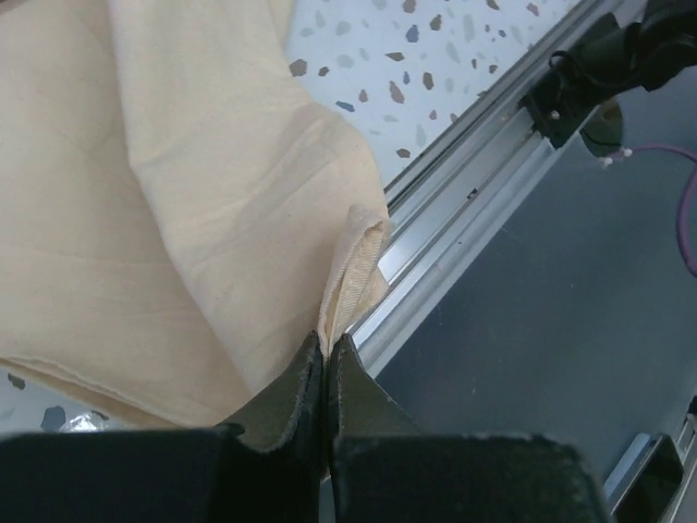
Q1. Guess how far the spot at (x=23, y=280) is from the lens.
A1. 0.237 m.

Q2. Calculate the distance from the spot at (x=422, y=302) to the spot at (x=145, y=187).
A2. 0.236 m.

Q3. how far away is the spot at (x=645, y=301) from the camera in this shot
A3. 0.533 m.

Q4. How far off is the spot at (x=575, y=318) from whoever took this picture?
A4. 0.471 m.

